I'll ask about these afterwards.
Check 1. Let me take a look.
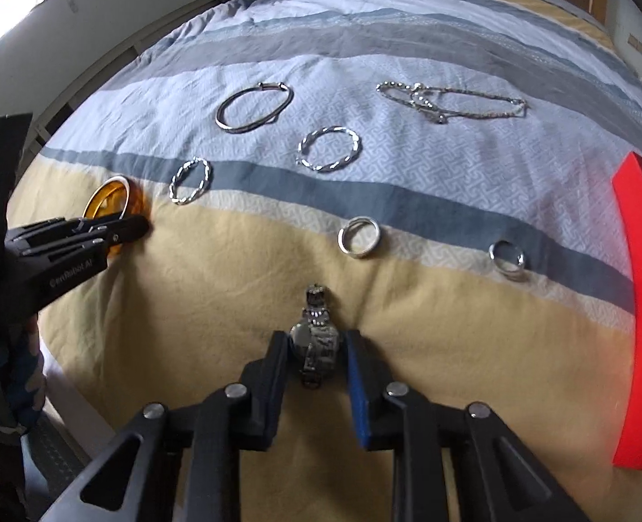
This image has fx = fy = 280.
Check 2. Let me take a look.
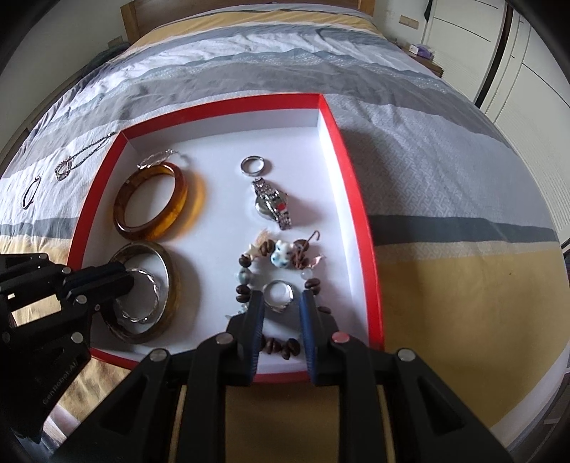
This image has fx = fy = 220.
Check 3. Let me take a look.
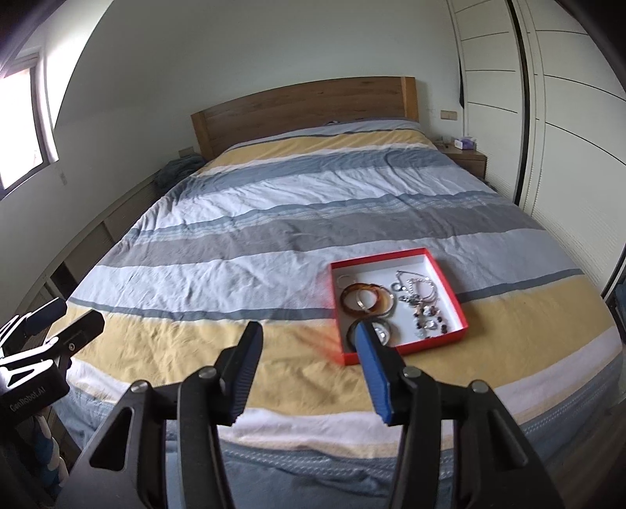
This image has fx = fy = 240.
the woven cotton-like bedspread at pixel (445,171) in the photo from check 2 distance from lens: 17.2 centimetres
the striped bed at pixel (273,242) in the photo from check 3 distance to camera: 62.0 centimetres
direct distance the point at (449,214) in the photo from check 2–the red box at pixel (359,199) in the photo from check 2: 11.0 centimetres
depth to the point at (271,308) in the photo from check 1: 11.9 centimetres
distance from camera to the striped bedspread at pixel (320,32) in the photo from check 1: 29.3 centimetres
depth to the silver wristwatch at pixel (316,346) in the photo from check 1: 10.5 centimetres
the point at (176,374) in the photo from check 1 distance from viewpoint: 11.0 centimetres
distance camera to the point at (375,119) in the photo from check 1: 16.5 centimetres
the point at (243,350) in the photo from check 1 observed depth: 11.1 centimetres
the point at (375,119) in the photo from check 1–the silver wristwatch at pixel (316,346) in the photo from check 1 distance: 14.7 centimetres
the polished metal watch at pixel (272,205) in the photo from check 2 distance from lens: 13.9 centimetres
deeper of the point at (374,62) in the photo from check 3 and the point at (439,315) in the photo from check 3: The point at (374,62) in the photo from check 3
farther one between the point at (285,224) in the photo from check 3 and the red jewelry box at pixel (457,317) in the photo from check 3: The point at (285,224) in the photo from check 3
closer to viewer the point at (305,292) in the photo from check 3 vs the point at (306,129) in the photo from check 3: The point at (305,292) in the photo from check 3
